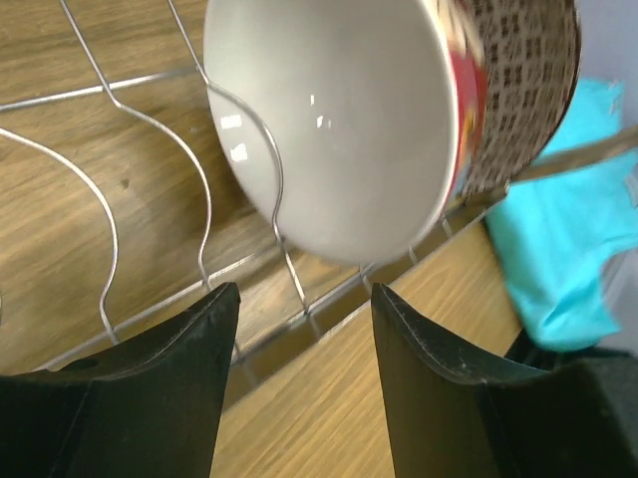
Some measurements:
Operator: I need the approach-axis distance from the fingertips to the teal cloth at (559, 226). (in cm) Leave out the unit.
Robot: 17.3
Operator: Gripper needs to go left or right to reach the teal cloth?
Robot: right
